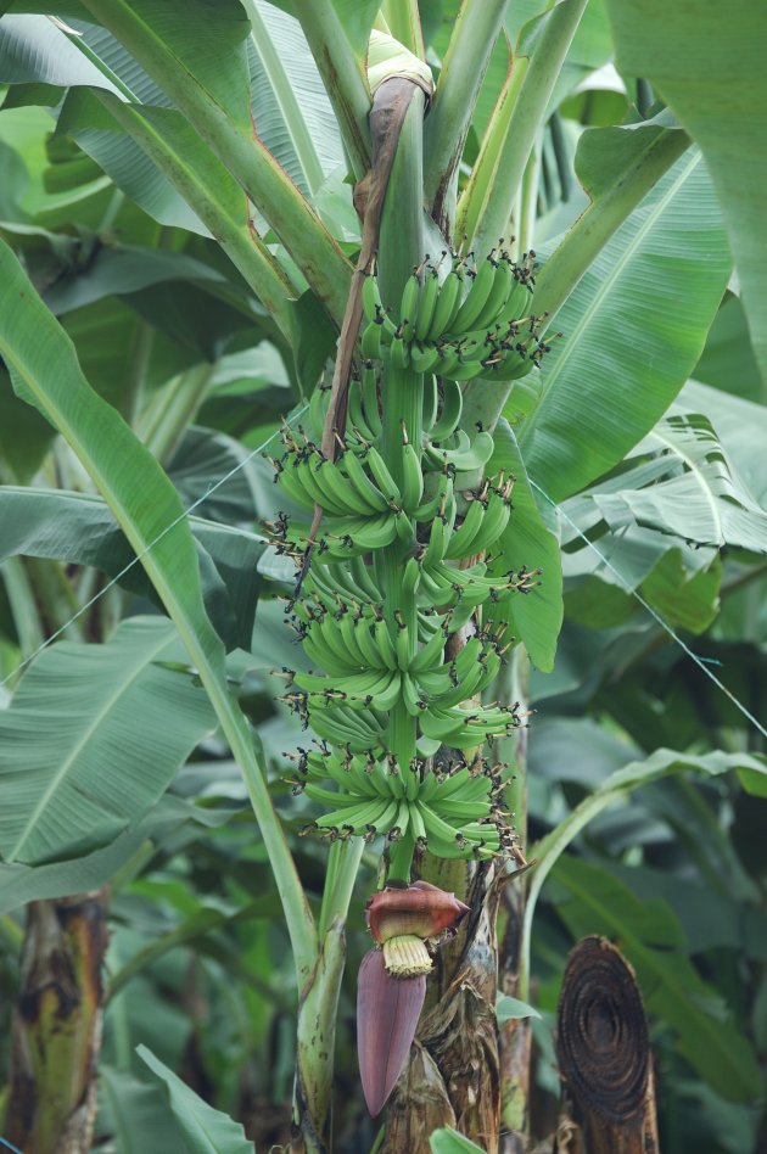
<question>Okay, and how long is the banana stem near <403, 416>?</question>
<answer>Roughly 1.14 m</answer>
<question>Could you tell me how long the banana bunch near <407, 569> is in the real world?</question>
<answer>Roughly 0.87 m</answer>
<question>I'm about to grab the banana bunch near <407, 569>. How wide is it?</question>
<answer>Roughly 0.38 m</answer>
